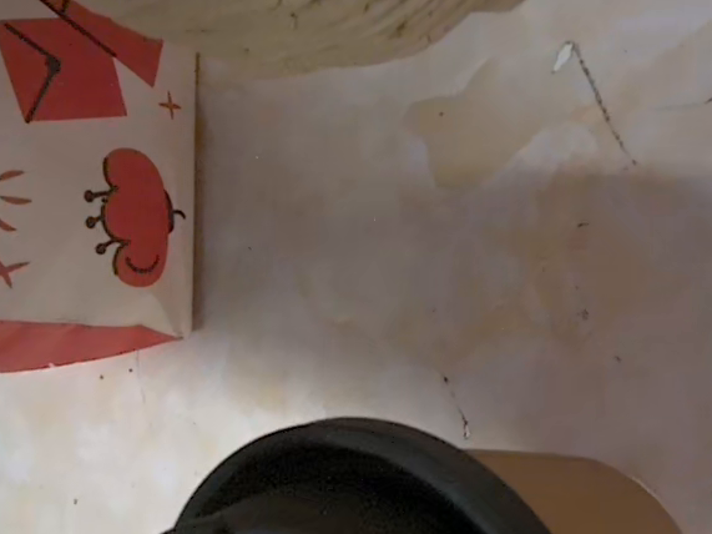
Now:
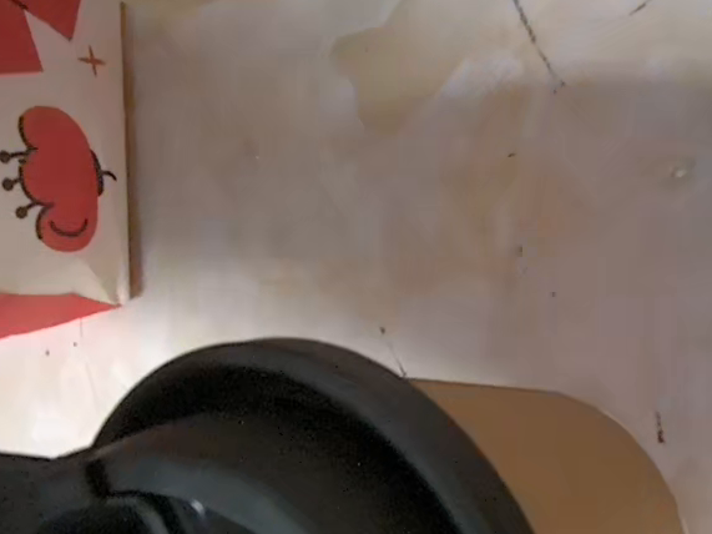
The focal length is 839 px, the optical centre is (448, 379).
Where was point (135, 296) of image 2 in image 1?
[196, 329]
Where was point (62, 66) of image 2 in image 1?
[144, 111]
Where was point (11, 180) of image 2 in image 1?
[94, 218]
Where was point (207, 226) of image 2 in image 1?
[272, 267]
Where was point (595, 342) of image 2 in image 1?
[657, 405]
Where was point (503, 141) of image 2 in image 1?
[574, 211]
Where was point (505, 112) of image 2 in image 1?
[577, 185]
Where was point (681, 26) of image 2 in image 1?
out of view
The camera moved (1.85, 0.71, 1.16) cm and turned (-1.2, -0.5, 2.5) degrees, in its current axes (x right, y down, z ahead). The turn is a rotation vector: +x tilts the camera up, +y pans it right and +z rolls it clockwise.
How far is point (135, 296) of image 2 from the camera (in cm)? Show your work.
Same point in image 1: (196, 329)
Lens distortion: small
Without the rotation = (196, 329) rotated by (1.2, 0.5, -2.5) degrees = (201, 322)
Shift in x = 201 - 135 = 66 px
Pixels from centre = 201 - 448 = -247 px
Depth = (focal length * move right - pixels from centre * move ahead) / shift = (839 * 1.85 - (-247) * 1.16) / 66 = (1552.15 - (-286.52)) / 66 = 1838.67 / 66 = 27.9 cm
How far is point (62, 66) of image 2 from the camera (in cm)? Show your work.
Same point in image 1: (144, 111)
Lens distortion: small, but non-square pixels can throw off triangulation
Depth by eye ~ 24.4 cm
